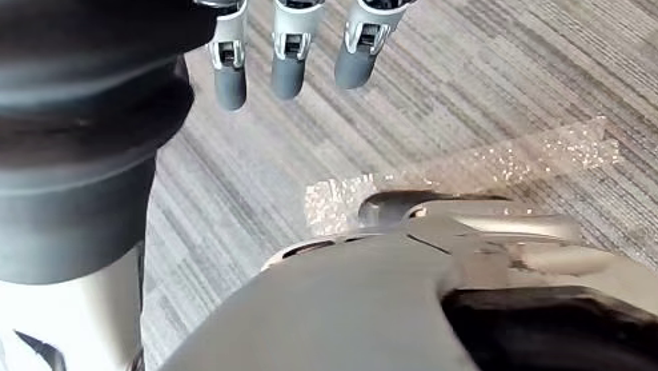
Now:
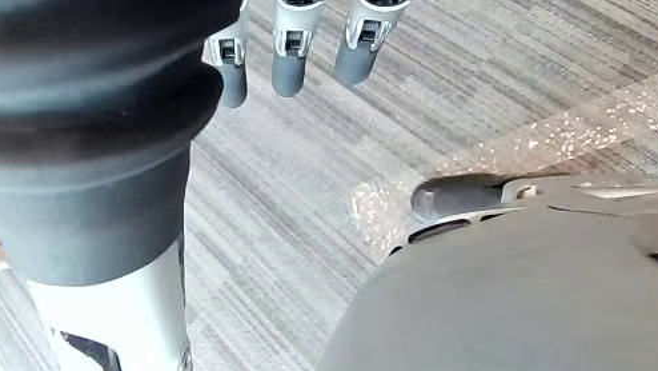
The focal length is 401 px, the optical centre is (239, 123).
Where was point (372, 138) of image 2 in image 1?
[332, 142]
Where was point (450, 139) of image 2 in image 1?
[402, 153]
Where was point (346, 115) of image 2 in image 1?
[312, 118]
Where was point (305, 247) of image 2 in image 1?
[259, 235]
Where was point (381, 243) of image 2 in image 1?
hidden
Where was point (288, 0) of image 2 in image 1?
on the gripper
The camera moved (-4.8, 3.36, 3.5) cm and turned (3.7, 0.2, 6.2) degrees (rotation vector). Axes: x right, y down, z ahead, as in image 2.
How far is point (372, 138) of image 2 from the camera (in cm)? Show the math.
Match in image 1: (332, 142)
Lens distortion: small
Without the rotation = (332, 142) rotated by (-3.7, -0.2, -6.2) degrees = (334, 158)
Shift in x = 334 − 372 = -38 px
Pixels from centre = 334 − 239 = 95 px
Depth = (focal length × move right − pixels from centre × move ahead) / shift = (401 × (-4.8) − 95 × 3.5) / (-38) = (-1924.8 − 332.5) / (-38) = -2257.3 / (-38) = 59.4 cm
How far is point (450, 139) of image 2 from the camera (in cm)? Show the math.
Match in image 1: (402, 153)
Lens distortion: small
Without the rotation = (402, 153) rotated by (-3.7, -0.2, -6.2) degrees = (405, 161)
Shift in x = 405 − 450 = -45 px
Pixels from centre = 405 − 239 = 166 px
Depth = (focal length × move right − pixels from centre × move ahead) / shift = (401 × (-4.8) − 166 × 3.5) / (-45) = (-1924.8 − 581) / (-45) = -2505.8 / (-45) = 55.7 cm
